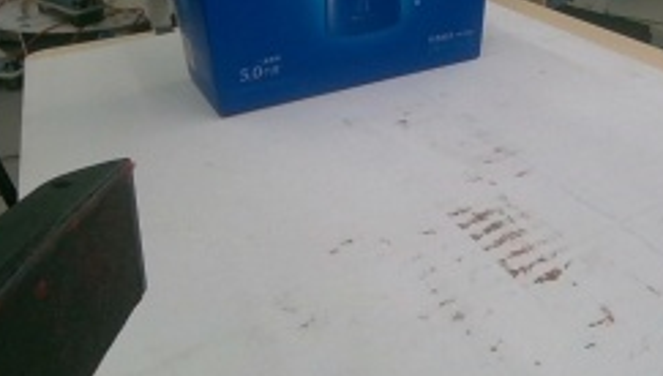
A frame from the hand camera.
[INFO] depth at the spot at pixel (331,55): 539 mm.
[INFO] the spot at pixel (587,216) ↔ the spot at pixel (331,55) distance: 272 mm.
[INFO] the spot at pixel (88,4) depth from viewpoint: 2589 mm.
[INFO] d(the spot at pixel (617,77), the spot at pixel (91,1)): 2575 mm.
